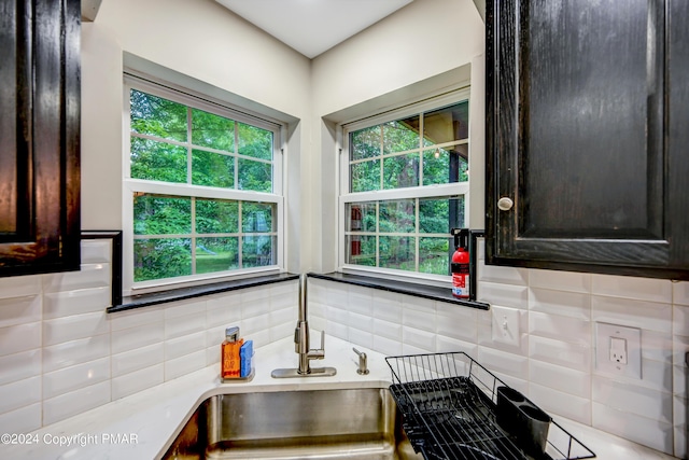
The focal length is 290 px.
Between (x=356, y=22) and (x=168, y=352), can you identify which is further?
(x=356, y=22)

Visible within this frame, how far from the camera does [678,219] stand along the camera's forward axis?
530 millimetres

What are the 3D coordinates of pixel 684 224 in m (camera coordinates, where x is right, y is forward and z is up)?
(0.61, 0.52, 0.01)

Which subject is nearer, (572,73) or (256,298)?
(572,73)

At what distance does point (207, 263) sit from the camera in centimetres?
149

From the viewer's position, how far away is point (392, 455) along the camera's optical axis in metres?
1.10

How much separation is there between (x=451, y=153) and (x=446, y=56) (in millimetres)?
414

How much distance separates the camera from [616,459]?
30.5 inches

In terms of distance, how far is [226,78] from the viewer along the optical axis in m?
1.37

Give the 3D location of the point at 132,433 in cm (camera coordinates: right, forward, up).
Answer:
(-62, 86, -59)

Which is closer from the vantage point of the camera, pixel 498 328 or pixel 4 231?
pixel 4 231

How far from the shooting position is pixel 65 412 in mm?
917

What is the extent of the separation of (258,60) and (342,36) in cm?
46

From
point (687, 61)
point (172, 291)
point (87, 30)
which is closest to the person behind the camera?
point (687, 61)

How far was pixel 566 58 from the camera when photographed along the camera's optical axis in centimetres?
65

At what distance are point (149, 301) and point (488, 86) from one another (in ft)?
4.34

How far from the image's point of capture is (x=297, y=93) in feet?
5.55

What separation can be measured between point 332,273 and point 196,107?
1.14 meters

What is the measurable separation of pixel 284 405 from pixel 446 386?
0.62m

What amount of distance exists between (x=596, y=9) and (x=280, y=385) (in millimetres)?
1431

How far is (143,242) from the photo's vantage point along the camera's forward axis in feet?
4.21

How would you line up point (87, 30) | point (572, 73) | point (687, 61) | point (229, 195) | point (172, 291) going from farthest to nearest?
1. point (229, 195)
2. point (172, 291)
3. point (87, 30)
4. point (572, 73)
5. point (687, 61)

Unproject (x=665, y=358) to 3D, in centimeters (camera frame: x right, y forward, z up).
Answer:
(86, 78, -34)
